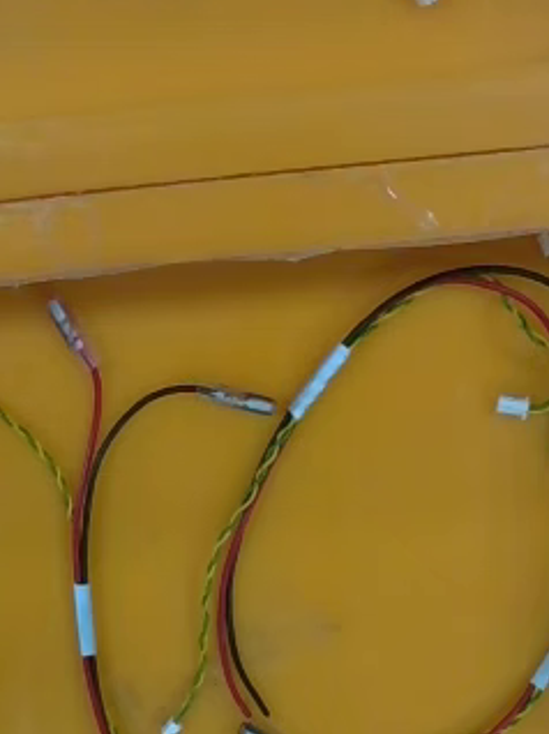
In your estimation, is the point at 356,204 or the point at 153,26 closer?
the point at 356,204

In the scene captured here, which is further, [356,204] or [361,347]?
[361,347]

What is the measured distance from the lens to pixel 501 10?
0.238 metres

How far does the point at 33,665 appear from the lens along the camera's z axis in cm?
26.9

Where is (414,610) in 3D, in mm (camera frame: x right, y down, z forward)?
(41, 72, 267)

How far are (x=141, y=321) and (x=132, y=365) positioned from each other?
1.2 centimetres

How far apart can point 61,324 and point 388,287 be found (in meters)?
0.089

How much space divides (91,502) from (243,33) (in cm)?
13.3

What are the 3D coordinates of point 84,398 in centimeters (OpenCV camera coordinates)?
(-5.3, 0.9, 25.5)

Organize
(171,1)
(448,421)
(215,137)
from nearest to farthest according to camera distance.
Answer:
(215,137)
(171,1)
(448,421)

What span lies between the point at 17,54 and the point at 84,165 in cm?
7.5

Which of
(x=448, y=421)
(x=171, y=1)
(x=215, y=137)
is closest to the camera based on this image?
(x=215, y=137)

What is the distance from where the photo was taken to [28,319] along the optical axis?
0.824 ft

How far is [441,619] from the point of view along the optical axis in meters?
0.267

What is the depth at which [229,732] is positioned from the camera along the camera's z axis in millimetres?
273

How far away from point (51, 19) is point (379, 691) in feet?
0.686

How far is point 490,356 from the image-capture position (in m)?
0.254

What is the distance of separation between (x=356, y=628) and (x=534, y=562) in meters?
0.056

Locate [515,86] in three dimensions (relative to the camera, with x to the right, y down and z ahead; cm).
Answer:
(4.6, -5.3, 18.0)

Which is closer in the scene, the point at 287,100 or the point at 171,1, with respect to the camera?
the point at 287,100

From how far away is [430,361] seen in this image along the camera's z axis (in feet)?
0.832

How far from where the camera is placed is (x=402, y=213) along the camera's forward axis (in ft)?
0.601

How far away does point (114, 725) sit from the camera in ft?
0.894
